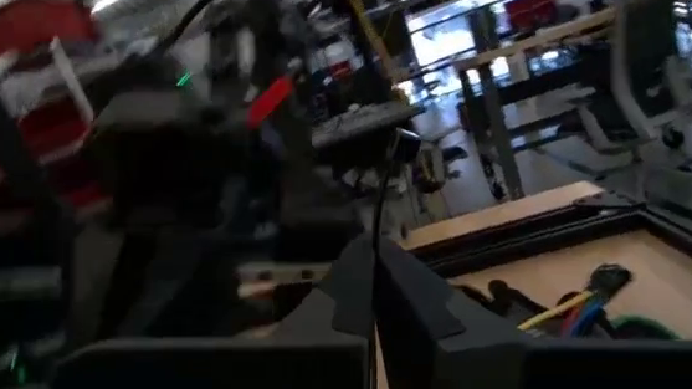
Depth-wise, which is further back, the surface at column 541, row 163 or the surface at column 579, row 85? The surface at column 541, row 163.
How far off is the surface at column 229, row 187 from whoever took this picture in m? 0.21 m.
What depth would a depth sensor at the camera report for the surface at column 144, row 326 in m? 0.15 m.
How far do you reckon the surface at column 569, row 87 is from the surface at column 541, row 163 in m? 0.67 m.
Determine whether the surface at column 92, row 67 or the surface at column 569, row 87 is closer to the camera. The surface at column 92, row 67.
